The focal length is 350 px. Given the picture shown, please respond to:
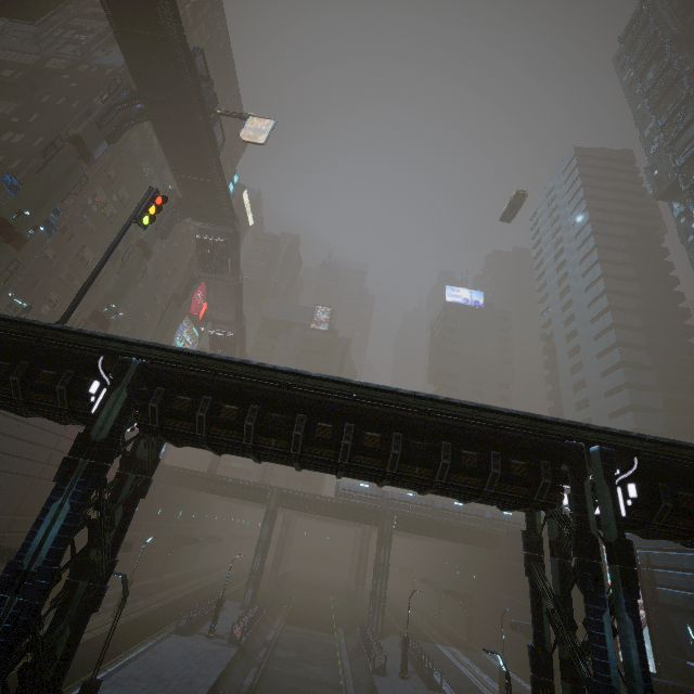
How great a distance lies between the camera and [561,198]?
68.8m

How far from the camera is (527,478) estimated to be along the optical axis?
9.71 metres

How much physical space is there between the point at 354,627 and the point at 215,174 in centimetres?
5173

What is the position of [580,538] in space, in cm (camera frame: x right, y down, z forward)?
(602, 493, 895)

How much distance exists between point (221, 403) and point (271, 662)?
29.3 meters

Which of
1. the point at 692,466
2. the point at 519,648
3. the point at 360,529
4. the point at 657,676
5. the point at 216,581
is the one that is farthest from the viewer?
the point at 360,529

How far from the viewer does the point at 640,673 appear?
773 cm

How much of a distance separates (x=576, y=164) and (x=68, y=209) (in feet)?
263

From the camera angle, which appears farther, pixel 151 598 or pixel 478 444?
pixel 151 598

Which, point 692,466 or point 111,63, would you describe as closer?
point 692,466

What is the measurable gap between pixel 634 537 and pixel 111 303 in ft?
148

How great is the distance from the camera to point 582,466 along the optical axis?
9812 mm

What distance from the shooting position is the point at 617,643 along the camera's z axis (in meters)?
22.5

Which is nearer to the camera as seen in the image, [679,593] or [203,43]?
[679,593]

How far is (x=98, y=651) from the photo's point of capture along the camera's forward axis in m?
20.7

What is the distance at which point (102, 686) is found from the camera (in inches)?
674

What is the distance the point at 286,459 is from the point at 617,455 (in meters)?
10.1

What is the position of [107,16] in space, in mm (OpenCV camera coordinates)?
(-17873, -24681, 25938)

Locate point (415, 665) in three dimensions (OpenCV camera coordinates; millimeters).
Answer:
(5668, 26197, 28562)

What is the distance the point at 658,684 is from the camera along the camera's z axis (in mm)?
17391

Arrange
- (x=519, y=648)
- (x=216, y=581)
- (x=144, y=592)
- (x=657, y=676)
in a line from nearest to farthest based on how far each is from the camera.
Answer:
(x=657, y=676)
(x=519, y=648)
(x=144, y=592)
(x=216, y=581)

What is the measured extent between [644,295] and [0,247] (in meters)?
72.8

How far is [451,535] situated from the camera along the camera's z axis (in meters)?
40.0
